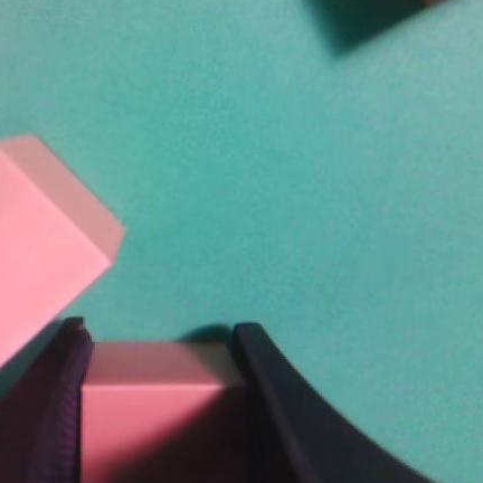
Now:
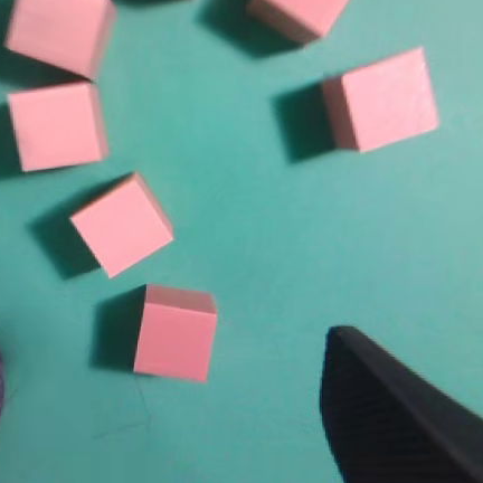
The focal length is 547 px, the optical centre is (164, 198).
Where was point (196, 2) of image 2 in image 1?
out of view
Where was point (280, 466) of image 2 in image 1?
out of view
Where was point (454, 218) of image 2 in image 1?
out of view
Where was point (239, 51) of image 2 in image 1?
out of view
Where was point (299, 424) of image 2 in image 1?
out of view
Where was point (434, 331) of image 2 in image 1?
out of view
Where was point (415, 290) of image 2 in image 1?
out of view
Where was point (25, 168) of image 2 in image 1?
out of view
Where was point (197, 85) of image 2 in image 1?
out of view
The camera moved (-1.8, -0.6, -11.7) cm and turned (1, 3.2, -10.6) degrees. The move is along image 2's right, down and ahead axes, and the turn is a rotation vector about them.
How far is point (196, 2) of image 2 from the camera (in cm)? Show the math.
Match in image 1: out of view, so can't triangulate
Estimated depth ≈ 22.4 cm
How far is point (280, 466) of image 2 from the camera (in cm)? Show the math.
Match in image 1: out of view, so can't triangulate
Estimated depth ≈ 26.3 cm
